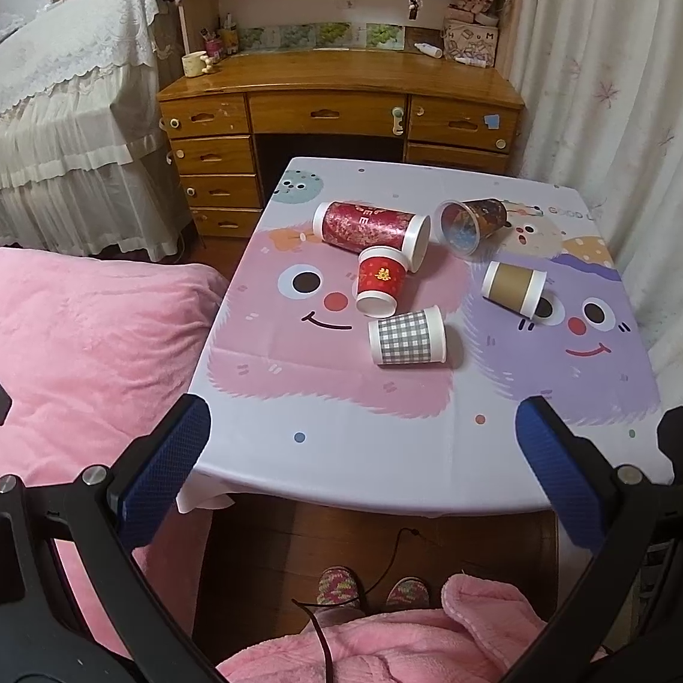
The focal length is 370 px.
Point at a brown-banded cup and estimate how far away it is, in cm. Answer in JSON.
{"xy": [514, 286], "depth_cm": 52.2}
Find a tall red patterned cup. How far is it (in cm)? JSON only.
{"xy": [372, 226], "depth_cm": 56.4}
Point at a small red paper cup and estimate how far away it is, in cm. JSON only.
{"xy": [382, 282], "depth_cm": 52.1}
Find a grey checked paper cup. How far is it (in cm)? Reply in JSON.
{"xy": [408, 337], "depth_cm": 44.6}
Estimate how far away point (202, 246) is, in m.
1.568
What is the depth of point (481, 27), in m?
1.218
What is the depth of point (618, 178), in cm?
59.9
